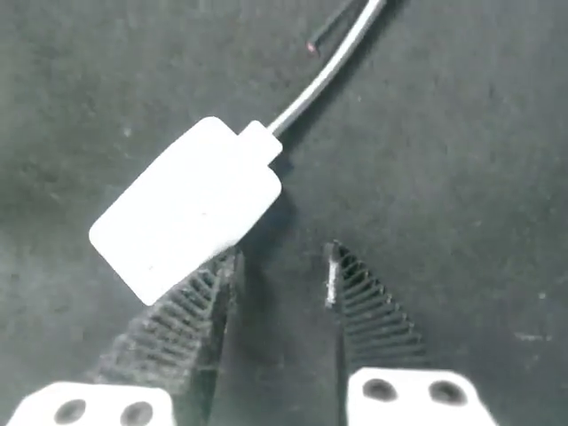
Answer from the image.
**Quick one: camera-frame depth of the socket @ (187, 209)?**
I'd estimate 118 mm.

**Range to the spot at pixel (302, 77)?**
About 125 mm.

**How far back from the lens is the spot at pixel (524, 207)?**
Roughly 121 mm from the viewpoint.

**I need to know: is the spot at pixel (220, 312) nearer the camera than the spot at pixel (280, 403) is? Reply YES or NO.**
YES

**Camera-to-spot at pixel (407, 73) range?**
The camera is 122 mm from the spot at pixel (407, 73).

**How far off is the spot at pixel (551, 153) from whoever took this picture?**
Its depth is about 119 mm.

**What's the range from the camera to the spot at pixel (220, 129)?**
Depth: 116 mm.

